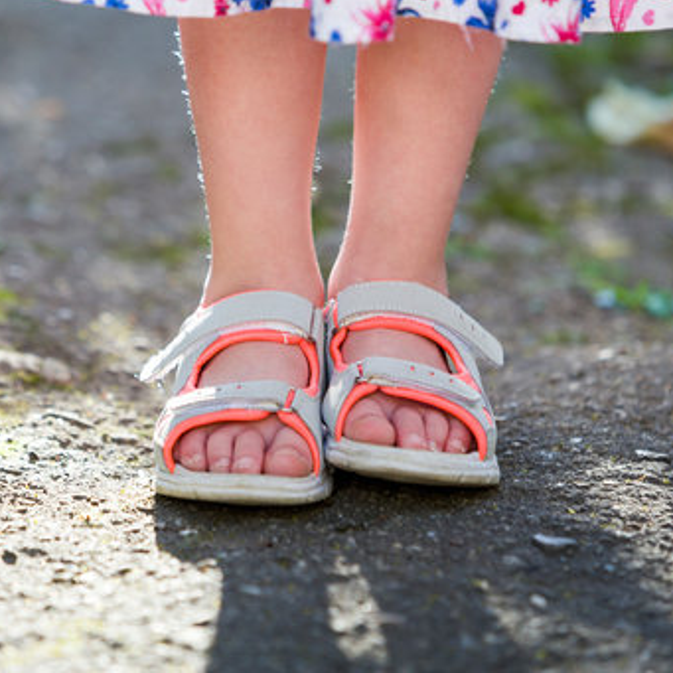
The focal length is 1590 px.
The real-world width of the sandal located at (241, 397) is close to 72 mm.
